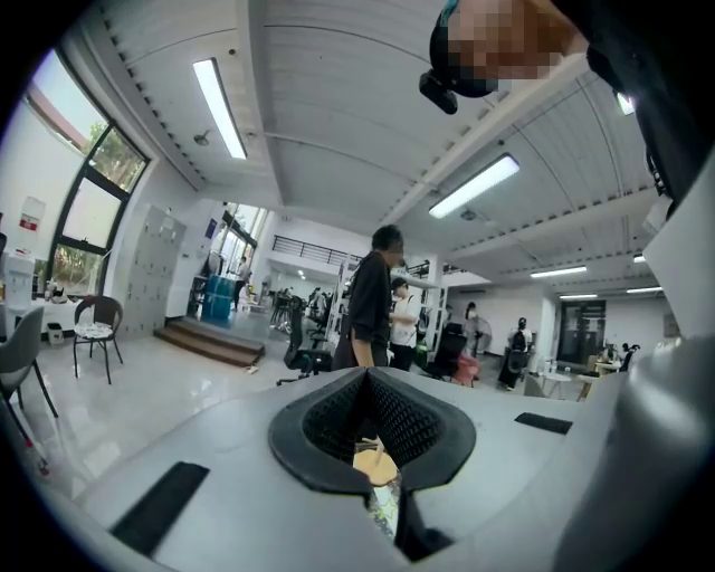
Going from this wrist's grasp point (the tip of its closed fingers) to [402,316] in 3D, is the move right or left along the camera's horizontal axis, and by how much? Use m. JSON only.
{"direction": "right", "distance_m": 0.490}

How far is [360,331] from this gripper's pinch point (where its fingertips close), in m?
0.589

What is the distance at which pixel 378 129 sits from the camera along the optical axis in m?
1.288

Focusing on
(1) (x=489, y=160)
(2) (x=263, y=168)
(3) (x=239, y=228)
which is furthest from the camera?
(3) (x=239, y=228)

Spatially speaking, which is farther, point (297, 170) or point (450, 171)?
point (297, 170)

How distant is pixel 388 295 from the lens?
2.639 feet

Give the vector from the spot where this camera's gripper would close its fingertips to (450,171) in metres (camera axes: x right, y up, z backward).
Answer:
(0.903, 1.227, -1.306)

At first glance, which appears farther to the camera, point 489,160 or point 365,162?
point 365,162

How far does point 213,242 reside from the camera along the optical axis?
372.5 cm

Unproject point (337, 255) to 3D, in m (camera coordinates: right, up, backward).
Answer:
(-0.717, 0.930, -5.031)

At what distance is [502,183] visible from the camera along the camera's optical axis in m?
1.488

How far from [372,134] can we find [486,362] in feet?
19.738

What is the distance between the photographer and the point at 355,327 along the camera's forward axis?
0.687 meters

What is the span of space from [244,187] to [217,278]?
1.943 metres

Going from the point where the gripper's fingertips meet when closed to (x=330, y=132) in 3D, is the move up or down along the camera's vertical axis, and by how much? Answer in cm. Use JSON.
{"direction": "up", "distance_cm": 166.4}

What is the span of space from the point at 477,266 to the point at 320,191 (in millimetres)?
4145

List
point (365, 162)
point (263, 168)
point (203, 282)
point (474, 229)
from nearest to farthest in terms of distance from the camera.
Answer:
point (365, 162)
point (263, 168)
point (474, 229)
point (203, 282)

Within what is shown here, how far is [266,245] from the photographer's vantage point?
15.259 ft

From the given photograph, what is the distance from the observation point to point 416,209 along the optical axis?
251.1 centimetres

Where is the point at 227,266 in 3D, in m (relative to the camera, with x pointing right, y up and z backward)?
(-4.068, 0.591, -4.315)

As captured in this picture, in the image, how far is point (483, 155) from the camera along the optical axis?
1241 millimetres

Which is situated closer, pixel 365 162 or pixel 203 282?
pixel 365 162

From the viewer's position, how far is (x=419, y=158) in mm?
1544

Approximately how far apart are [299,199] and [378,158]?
1713mm

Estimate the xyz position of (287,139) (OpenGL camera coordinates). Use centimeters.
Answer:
(-85.0, 169.2, -148.4)

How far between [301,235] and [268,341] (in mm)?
3199

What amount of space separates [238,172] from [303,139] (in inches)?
58.98
